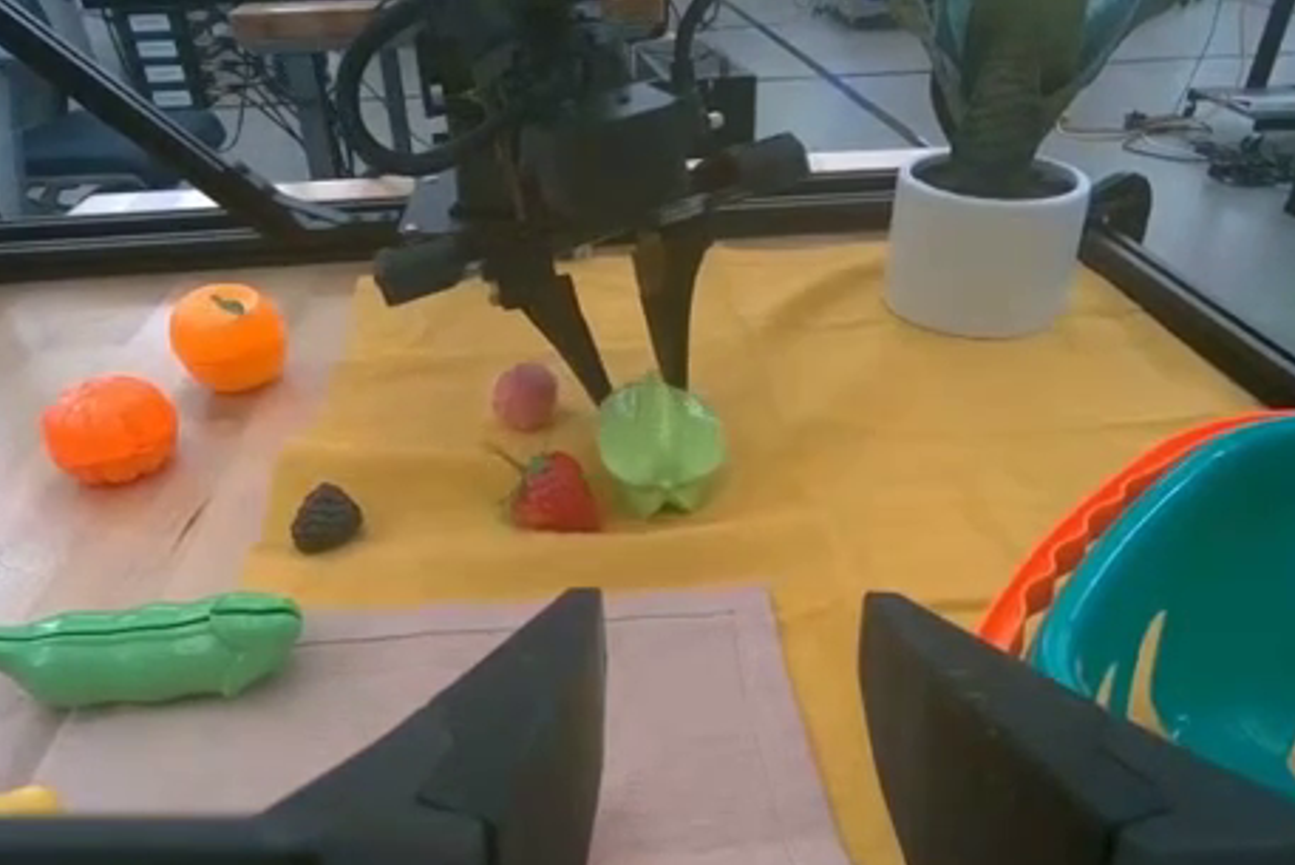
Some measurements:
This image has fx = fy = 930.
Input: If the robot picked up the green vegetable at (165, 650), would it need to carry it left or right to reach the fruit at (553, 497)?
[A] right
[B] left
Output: A
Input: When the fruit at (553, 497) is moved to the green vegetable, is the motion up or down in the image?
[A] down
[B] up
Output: A
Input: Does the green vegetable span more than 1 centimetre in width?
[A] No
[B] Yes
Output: B
